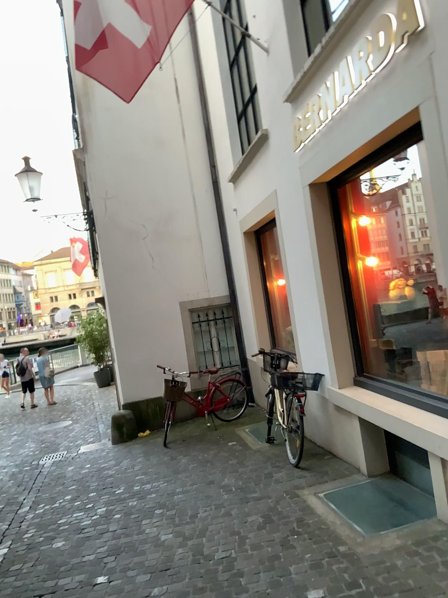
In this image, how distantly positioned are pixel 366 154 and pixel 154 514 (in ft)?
11.1

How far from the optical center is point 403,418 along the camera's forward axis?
337cm

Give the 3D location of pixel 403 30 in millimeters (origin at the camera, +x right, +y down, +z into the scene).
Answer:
(1014, -1468, 2793)

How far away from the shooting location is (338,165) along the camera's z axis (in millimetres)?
3945

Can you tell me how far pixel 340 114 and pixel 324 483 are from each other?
298 centimetres

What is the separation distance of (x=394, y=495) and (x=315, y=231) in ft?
7.64

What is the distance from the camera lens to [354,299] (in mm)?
4730

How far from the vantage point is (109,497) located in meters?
4.93

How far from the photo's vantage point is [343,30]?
350 centimetres

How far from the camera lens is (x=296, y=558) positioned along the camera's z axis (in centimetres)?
302

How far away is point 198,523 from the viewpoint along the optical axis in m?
3.85

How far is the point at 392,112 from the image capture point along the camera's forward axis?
3.08m

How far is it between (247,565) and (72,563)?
55.6 inches

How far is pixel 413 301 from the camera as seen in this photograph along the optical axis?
4359 mm

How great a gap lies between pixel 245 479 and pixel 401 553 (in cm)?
207

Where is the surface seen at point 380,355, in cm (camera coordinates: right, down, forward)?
(149, 59, 471)

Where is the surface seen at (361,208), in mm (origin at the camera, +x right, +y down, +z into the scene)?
(1259, -767, 4520)
